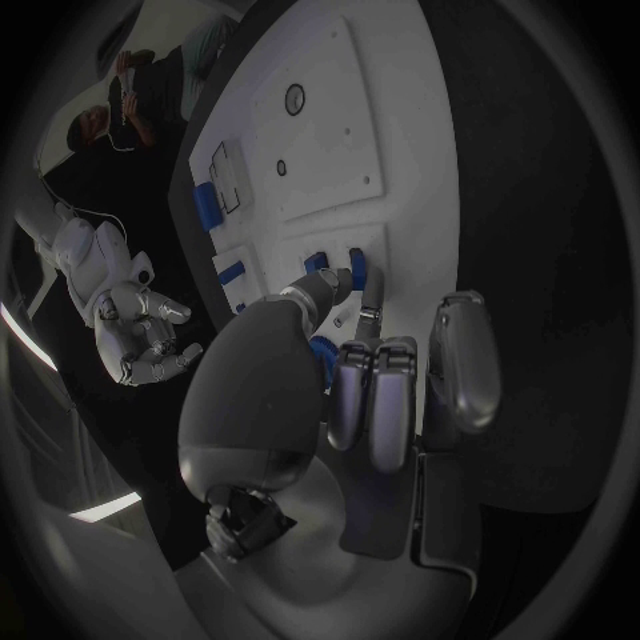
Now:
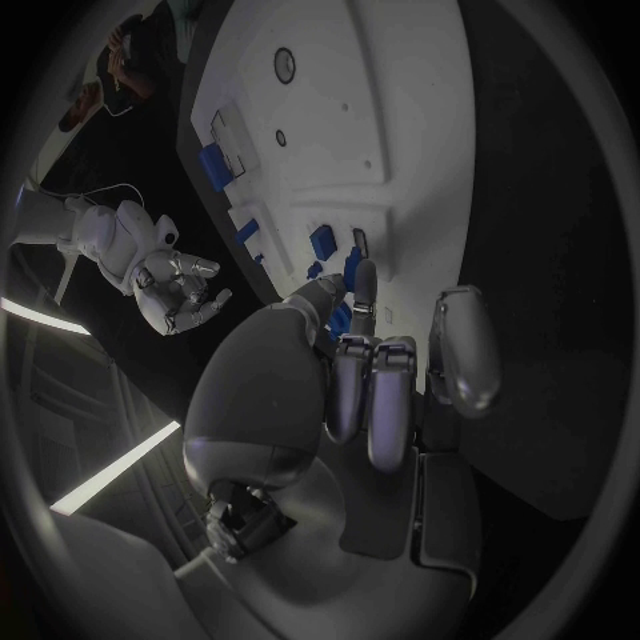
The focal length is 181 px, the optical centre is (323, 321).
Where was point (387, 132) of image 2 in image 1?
[383, 153]
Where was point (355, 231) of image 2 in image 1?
[351, 251]
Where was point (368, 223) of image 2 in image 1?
[366, 240]
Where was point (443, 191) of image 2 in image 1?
[434, 196]
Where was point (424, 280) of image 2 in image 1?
[422, 292]
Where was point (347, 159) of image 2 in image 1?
[347, 178]
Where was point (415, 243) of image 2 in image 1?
[411, 254]
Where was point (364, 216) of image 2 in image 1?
[362, 234]
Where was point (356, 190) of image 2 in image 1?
[353, 211]
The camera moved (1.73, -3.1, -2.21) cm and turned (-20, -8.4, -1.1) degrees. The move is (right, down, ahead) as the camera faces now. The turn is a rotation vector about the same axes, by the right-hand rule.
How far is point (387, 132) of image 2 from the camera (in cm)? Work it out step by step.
In image 1: (383, 153)
Lens distortion: too large to triangulate
Depth ≈ 7.6 cm
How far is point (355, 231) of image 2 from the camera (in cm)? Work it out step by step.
In image 1: (351, 251)
Lens distortion: too large to triangulate
Depth ≈ 13.2 cm
